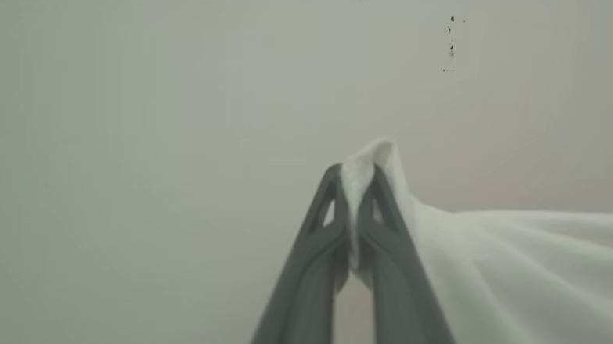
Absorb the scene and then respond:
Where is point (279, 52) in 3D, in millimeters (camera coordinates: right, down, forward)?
(-30, -131, 422)

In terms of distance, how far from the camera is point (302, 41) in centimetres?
42.0

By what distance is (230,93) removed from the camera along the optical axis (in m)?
0.431

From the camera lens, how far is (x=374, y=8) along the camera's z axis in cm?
41.4

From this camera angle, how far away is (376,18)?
0.417 m

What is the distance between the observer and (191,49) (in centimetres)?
41.8

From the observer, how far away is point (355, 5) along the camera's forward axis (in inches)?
16.31

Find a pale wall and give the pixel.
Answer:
(102, 35)

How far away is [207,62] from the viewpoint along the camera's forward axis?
42.1cm

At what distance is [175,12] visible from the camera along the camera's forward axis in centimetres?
41.0
